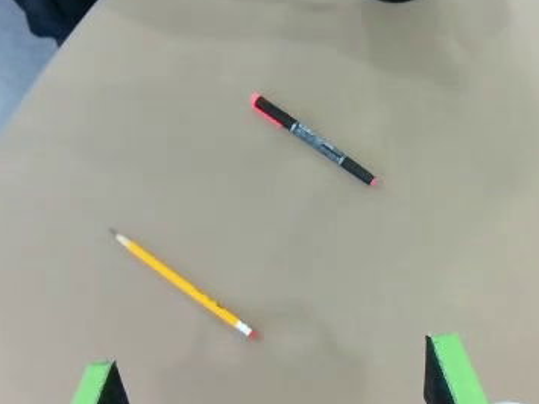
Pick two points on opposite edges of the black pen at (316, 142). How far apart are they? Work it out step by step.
Physical span ~ 13.5 cm
Edges: (252, 99), (377, 182)
Apparent span = sqrt((377 - 252)**2 + (182 - 99)**2) = 150 px
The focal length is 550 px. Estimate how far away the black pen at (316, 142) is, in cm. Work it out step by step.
Depth = focal length * physical span / apparent span = 550 * 13.5 / 150 = 49.5 cm
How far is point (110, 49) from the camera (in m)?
0.529
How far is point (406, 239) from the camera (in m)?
0.467
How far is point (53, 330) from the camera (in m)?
0.471
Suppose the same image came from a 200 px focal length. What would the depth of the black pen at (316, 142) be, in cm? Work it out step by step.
Depth = focal length * physical span / apparent span = 200 * 13.5 / 150 = 18.0 cm
